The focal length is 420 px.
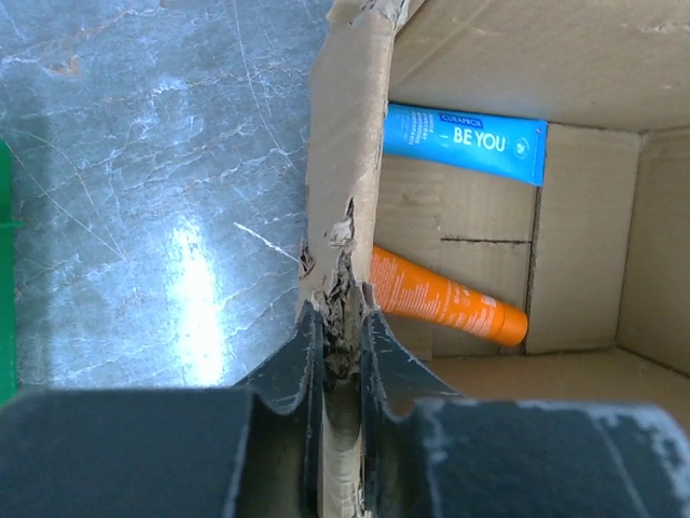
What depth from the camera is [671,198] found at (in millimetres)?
299

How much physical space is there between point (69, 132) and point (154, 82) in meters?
0.060

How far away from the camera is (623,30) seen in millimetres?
149

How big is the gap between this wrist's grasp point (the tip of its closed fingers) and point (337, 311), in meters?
0.033

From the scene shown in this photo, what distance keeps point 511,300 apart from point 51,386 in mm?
329

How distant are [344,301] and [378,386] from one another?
4.0 cm

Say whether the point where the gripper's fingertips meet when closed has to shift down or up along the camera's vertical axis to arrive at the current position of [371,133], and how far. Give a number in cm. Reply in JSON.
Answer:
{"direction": "up", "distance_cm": 5.5}

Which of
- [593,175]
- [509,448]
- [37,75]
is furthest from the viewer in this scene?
[593,175]

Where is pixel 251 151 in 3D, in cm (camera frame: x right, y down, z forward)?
(-6.7, -7.2, 28.1)

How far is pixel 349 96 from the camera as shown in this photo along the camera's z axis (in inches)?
4.86

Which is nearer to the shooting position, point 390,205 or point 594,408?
point 594,408

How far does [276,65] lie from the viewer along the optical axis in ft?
0.905

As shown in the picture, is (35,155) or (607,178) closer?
(35,155)

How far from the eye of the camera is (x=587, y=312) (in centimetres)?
33.1

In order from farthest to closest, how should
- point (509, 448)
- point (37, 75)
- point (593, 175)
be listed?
point (593, 175), point (37, 75), point (509, 448)

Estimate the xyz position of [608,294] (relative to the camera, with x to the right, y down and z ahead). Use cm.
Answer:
(20.4, 2.7, 33.3)

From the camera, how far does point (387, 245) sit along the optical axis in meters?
0.295

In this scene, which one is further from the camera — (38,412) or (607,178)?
(607,178)

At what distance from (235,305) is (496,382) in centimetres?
18.5

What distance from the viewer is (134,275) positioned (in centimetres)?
27.9

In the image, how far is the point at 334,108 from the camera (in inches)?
5.19

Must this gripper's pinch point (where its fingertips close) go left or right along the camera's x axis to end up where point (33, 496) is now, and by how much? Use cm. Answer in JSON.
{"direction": "left", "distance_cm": 2.0}

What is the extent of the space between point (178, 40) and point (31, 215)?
0.468 feet

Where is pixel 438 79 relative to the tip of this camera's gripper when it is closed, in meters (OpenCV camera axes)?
(0.045, -0.109, 0.060)

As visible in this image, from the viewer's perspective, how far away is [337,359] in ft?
0.378

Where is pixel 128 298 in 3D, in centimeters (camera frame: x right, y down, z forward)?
(-14.9, 2.6, 28.0)

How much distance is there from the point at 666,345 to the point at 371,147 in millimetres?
303
